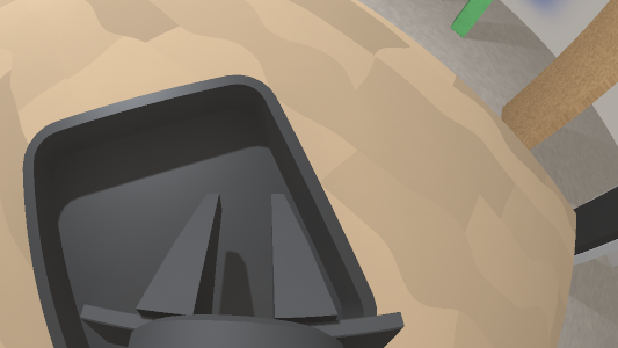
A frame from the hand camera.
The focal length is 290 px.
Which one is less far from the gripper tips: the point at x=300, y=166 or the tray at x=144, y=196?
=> The point at x=300, y=166.
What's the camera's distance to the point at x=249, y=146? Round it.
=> 7 inches.
